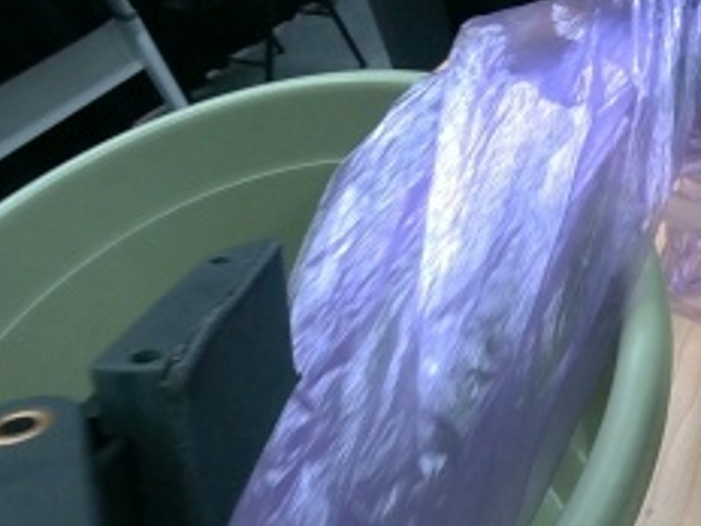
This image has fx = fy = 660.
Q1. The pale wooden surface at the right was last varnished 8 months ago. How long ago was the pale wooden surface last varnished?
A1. 8 months ago

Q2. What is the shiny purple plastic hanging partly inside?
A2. A green tub

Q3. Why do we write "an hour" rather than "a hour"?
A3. The h in "hour" is silent, so the word starts with a vowel sound and takes "an".

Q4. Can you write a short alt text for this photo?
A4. A crinkled, see-through purple plastic bag hangs into a round green tub, with dark gripper parts at the lower left.

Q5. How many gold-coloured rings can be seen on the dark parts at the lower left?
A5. One

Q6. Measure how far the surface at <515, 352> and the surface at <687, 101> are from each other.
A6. Approximately 61 mm

